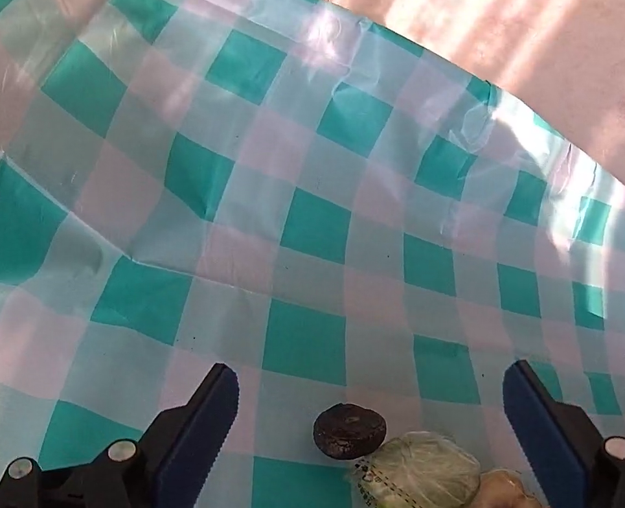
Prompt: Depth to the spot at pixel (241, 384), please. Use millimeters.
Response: ~224 millimeters

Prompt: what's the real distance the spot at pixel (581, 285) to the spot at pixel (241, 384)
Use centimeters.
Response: ~40.5 centimeters

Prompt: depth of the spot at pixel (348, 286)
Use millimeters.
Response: ~314 millimeters

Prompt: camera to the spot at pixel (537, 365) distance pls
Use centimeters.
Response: ~32.4 centimeters

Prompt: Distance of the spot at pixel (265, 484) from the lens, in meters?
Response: ~0.185 meters

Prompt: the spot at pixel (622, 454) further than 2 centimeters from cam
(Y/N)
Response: Y

